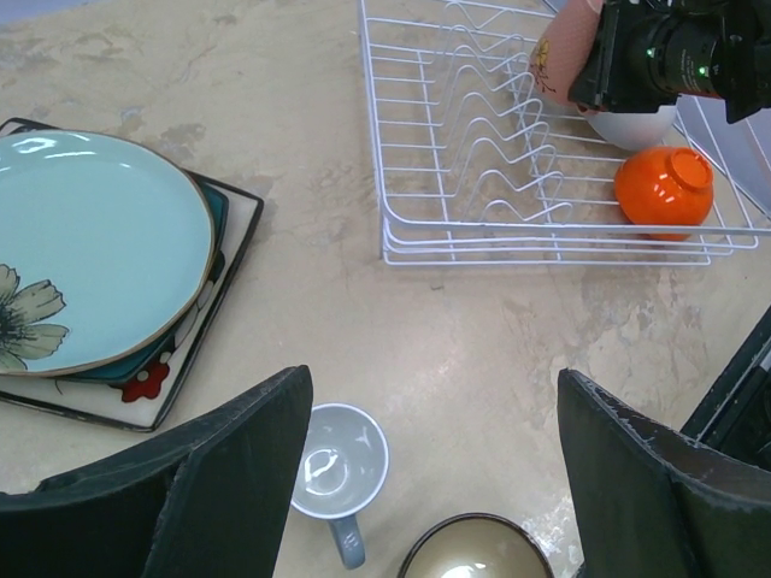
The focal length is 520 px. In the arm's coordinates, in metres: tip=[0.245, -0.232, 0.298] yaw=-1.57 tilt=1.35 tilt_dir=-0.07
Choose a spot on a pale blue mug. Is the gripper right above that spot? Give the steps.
Pale blue mug: at (343, 464)
Going straight down, the gripper lands at: (353, 485)
Error right in the picture ≈ -0.007 m
Error up in the picture ≈ 0.016 m
Picture right, in the arm's axes = (cos(yaw), sin(yaw)) = (cos(-1.57), sin(-1.57)) = (0.001, -1.000)
Picture up, in the arm's axes = (-sin(yaw), cos(yaw)) = (1.000, 0.001)
Move = error right × picture right + error up × picture up = -0.007 × (0.001, -1.000) + 0.016 × (1.000, 0.001) = (0.016, 0.007) m
Goal = tip + move = (0.245, -0.232) + (0.016, 0.007) = (0.261, -0.225) m
Length of the move = √(0.016² + 0.007²) = 0.017 m
Lined up (within 0.02 m)? 0.017 < 0.02, so yes
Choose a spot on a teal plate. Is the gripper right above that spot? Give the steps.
Teal plate: at (77, 222)
Going straight down, the gripper lands at: (353, 485)
Error right in the picture ≈ -0.221 m
Error up in the picture ≈ 0.181 m
Picture right, in the arm's axes = (cos(yaw), sin(yaw)) = (cos(-1.57), sin(-1.57)) = (0.001, -1.000)
Picture up, in the arm's axes = (-sin(yaw), cos(yaw)) = (1.000, 0.001)
Move = error right × picture right + error up × picture up = -0.221 × (0.001, -1.000) + 0.181 × (1.000, 0.001) = (0.181, 0.221) m
Goal = tip + move = (0.245, -0.232) + (0.181, 0.221) = (0.426, -0.011) m
Length of the move = √(0.181² + 0.221²) = 0.286 m
Lined up (within 0.02 m)? 0.286 ≥ 0.02, so no
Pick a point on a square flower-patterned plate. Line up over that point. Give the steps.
Square flower-patterned plate: at (130, 406)
Going straight down, the gripper lands at: (353, 485)
Error right in the picture ≈ -0.155 m
Error up in the picture ≈ 0.052 m
Picture right, in the arm's axes = (cos(yaw), sin(yaw)) = (cos(-1.57), sin(-1.57)) = (0.001, -1.000)
Picture up, in the arm's axes = (-sin(yaw), cos(yaw)) = (1.000, 0.001)
Move = error right × picture right + error up × picture up = -0.155 × (0.001, -1.000) + 0.052 × (1.000, 0.001) = (0.052, 0.155) m
Goal = tip + move = (0.245, -0.232) + (0.052, 0.155) = (0.297, -0.077) m
Length of the move = √(0.052² + 0.155²) = 0.163 m
Already lined up (within 0.02 m)? 0.163 ≥ 0.02, so no
